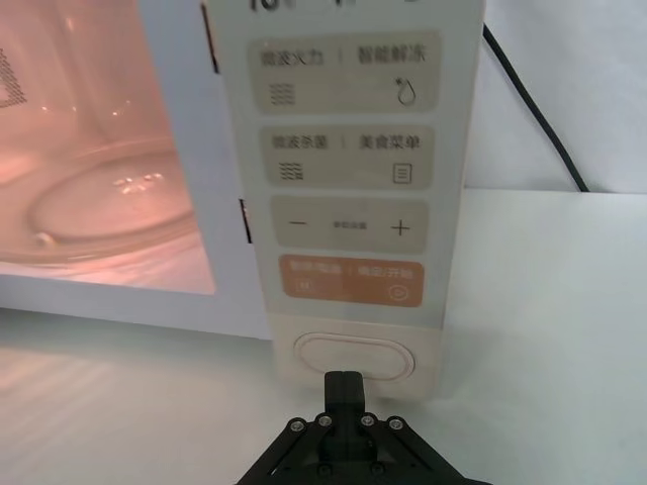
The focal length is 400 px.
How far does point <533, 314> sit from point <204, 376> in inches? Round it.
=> 8 inches
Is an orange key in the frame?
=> yep
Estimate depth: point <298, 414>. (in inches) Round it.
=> 8 inches
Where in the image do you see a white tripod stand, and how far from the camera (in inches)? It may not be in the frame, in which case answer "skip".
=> skip
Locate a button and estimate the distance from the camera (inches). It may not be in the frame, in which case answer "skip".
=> <352, 356>, 7 inches
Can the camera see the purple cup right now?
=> nope
